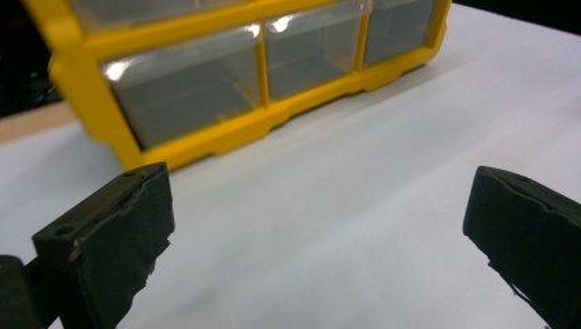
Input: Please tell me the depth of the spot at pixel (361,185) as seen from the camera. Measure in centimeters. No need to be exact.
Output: 25
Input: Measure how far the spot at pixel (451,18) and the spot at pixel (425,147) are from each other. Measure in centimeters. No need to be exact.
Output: 37
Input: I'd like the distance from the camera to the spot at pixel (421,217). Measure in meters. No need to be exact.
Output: 0.23
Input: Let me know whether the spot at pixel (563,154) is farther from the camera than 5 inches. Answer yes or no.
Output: yes
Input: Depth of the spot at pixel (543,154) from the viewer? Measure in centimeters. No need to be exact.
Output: 27
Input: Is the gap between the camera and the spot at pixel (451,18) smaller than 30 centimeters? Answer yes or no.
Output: no
